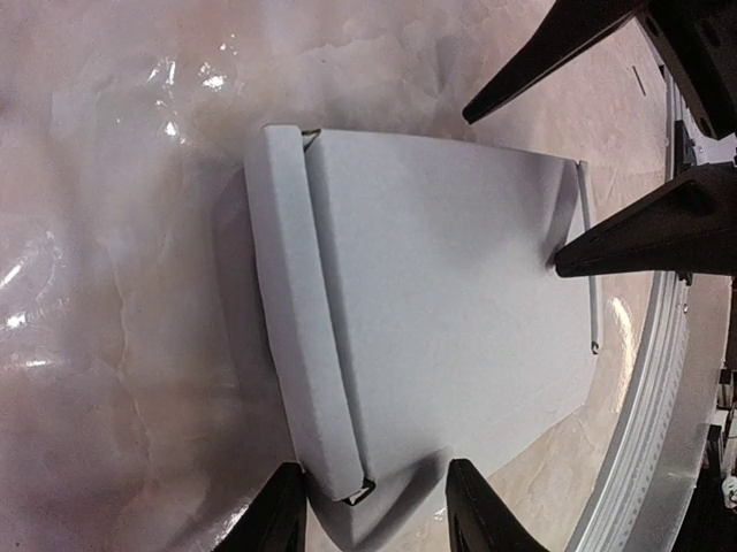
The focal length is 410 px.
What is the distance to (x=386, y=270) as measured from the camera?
0.290ft

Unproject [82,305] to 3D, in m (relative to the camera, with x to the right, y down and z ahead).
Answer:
(-0.064, 0.006, 0.075)

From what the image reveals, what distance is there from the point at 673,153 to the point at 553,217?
1.163 ft

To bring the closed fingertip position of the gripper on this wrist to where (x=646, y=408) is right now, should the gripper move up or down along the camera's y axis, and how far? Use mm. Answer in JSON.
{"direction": "down", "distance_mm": 57}

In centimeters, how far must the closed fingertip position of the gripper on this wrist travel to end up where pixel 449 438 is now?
2.2

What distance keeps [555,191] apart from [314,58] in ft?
0.30

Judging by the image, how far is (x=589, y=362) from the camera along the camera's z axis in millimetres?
148

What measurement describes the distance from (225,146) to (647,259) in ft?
0.39

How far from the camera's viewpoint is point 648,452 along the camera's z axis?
0.28 metres

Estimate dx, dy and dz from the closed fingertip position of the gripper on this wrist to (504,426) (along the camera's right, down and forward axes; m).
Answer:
(0.040, -0.005, 0.019)

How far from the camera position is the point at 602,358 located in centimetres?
21.1

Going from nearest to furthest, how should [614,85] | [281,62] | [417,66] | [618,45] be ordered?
[281,62]
[417,66]
[614,85]
[618,45]

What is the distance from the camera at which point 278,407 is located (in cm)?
10.2

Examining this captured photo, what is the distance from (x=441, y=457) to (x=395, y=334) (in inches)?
1.46

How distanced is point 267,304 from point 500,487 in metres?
0.14

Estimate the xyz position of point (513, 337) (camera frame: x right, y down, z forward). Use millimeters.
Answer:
(42, 18, 114)

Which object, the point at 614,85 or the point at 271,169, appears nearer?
the point at 271,169

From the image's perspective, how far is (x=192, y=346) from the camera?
0.09 m

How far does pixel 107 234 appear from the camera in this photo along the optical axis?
79 mm

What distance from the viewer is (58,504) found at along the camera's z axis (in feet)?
0.22

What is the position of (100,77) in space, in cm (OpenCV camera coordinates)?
(-6.5, -4.8, 7.5)

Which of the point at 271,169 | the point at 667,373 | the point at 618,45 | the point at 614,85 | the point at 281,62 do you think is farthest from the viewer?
the point at 667,373

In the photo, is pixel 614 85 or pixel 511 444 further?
pixel 614 85

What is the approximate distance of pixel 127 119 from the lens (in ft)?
0.26

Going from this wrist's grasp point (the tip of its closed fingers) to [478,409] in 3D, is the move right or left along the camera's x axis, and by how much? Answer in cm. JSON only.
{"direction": "right", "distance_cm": 2.9}

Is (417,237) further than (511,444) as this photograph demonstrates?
No

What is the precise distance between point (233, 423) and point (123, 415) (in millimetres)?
28
